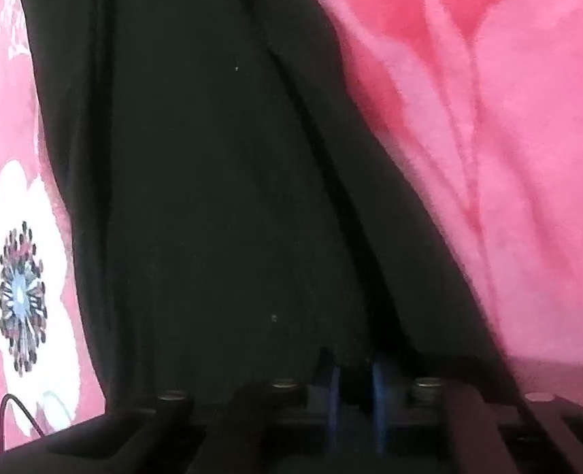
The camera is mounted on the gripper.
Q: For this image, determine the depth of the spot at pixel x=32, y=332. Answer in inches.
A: about 14.2 inches
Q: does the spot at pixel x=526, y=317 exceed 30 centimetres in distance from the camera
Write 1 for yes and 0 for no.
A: 0
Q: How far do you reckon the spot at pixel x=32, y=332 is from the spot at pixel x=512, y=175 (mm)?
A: about 361 millimetres
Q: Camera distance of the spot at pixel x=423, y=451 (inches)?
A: about 3.3 inches
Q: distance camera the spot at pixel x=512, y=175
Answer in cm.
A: about 13.7 centimetres
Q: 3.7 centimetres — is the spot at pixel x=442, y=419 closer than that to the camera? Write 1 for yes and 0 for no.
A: 0
